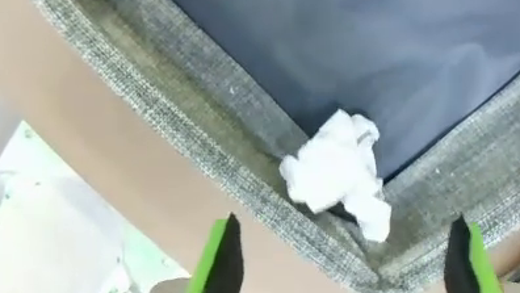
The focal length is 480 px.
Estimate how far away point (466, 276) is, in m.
0.116
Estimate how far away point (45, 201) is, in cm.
44.2
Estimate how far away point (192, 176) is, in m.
0.319
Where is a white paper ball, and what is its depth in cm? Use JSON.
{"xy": [338, 176], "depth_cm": 26.7}
